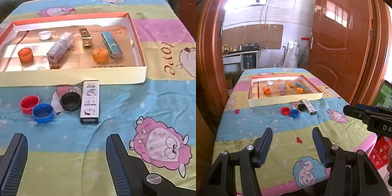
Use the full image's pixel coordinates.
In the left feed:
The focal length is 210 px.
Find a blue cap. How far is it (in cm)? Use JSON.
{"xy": [42, 112], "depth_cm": 29.7}
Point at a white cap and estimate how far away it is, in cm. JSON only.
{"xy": [44, 35], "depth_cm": 46.3}
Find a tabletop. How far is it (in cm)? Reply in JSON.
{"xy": [174, 123], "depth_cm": 25.1}
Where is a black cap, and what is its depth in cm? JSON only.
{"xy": [71, 101], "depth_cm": 30.3}
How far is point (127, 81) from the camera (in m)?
0.32
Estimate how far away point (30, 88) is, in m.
0.35
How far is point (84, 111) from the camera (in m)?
0.28
